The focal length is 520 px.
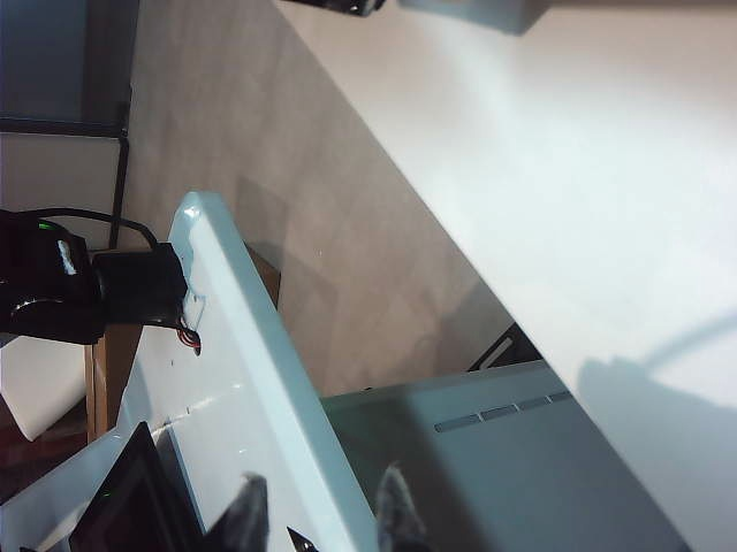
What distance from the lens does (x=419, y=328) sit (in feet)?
4.298

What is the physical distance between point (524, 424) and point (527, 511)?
0.102m

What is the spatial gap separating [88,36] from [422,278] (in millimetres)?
2545

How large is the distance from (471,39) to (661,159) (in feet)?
0.262

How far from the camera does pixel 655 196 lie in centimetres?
13.9

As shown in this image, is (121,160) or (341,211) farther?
(121,160)

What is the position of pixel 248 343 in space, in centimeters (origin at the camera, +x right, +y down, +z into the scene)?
(-9.0, 4.9, 37.3)

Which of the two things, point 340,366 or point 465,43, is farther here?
point 340,366

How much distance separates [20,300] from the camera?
1.177 ft

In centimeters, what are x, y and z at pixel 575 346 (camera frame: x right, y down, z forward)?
(6.2, 2.2, 16.2)

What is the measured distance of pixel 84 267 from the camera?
1.308ft

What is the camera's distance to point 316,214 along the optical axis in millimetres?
1640

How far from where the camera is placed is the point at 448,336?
123.4 centimetres

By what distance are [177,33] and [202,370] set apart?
2.443 m

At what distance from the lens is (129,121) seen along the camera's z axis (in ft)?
10.345

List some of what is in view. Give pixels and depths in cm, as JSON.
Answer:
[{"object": "grey-brown partition", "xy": [65, 177], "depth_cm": 306.0}]

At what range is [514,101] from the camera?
0.171 metres

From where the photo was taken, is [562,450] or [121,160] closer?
[562,450]
